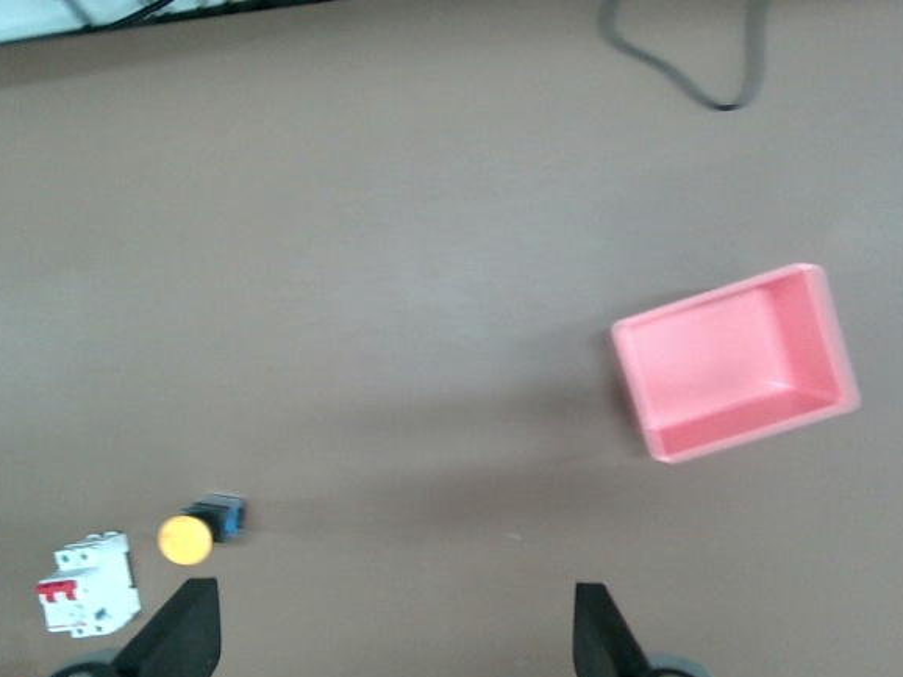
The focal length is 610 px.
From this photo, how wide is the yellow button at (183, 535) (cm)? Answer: It's about 4.3 cm across.
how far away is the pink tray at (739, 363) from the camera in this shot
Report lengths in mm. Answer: About 496 mm from the camera.
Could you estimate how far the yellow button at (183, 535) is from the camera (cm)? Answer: The depth is 45.3 cm.
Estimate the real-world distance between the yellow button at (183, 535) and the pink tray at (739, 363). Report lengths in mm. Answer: Estimated: 461 mm.
